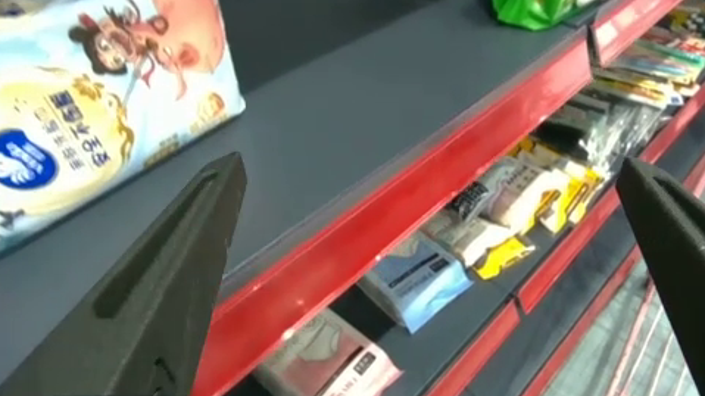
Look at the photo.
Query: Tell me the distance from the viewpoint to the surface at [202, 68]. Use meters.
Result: 0.304 m
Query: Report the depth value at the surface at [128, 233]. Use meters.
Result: 0.287 m
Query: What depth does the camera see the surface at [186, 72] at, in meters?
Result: 0.300 m
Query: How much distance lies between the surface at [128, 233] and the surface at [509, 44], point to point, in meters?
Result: 0.321 m
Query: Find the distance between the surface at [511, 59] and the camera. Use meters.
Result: 0.380 m
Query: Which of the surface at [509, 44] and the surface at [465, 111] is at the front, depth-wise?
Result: the surface at [465, 111]
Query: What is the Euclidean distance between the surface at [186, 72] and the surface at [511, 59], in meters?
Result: 0.246 m
